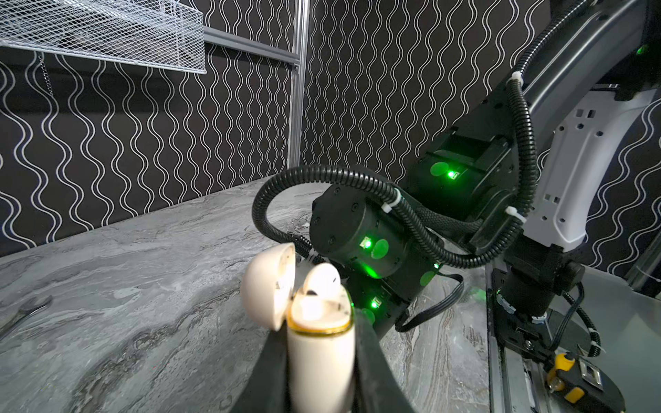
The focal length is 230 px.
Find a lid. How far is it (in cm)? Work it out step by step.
Position in the image: (267, 284)
Opposite edges: (244, 274), (292, 289)
Size in the image = √((292 − 244)² + (289 − 274)²) = 50 px
Actual size ≈ 1.8 cm
Distance from the camera = focal length × actual size ÷ size in the image = 230 × 1.8 ÷ 50 = 8.3 cm
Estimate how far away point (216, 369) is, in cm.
27.6
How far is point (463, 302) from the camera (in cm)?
41.8
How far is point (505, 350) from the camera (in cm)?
34.1
